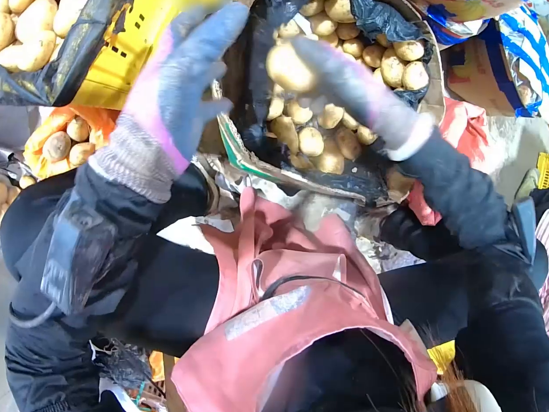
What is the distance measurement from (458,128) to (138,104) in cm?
59.8

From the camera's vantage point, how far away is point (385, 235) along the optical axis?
0.687 meters

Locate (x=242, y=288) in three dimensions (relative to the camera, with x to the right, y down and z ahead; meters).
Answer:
(-0.047, 0.124, 0.394)

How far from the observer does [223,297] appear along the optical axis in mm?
369

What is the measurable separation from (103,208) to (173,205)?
316mm

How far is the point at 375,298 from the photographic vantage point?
1.414ft

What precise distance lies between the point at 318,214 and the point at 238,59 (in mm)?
454

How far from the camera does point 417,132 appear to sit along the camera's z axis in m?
0.261

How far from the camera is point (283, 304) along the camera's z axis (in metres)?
0.281

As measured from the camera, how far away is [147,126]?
14.6 cm

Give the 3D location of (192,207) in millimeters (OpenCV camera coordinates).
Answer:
(-170, 3, 543)

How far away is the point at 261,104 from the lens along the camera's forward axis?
20.71 inches

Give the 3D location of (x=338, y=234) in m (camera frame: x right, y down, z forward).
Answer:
(0.151, 0.065, 0.622)

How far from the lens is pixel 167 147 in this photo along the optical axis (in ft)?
0.526

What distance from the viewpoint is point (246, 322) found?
0.269 meters
